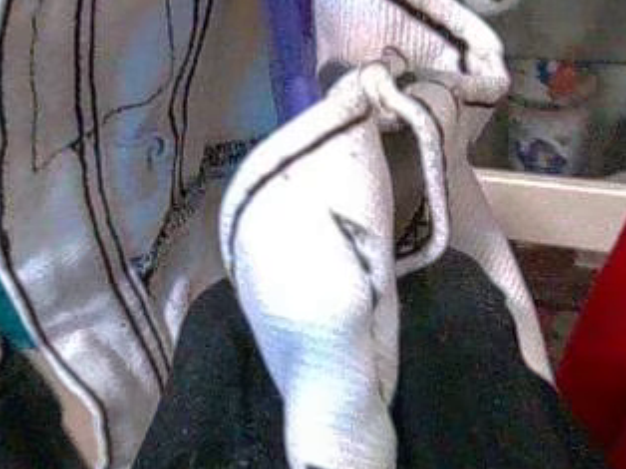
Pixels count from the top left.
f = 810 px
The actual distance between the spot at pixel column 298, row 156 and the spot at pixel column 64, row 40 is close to 6cm.
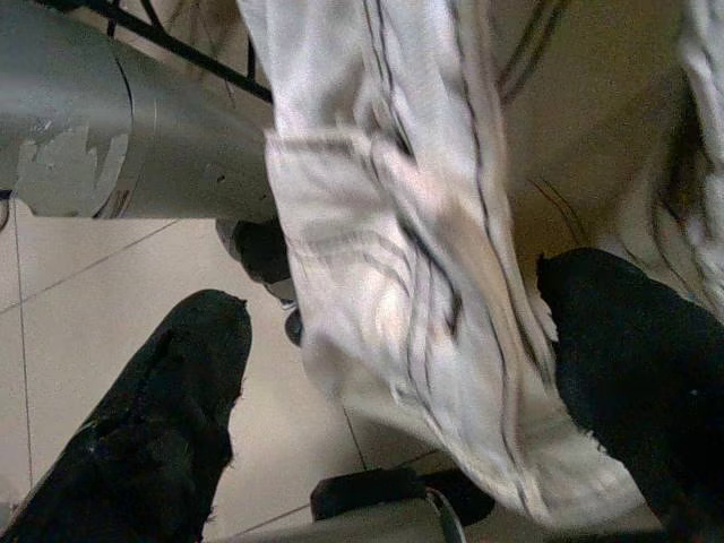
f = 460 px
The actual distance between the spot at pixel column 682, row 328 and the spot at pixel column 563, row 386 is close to 2cm.
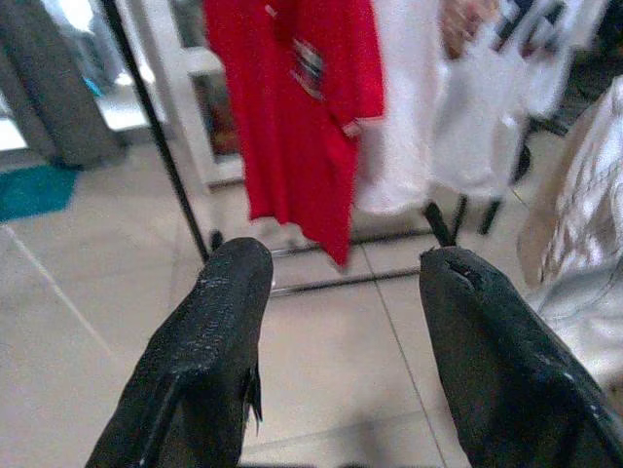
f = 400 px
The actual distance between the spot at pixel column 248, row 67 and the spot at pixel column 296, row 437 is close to 74cm.
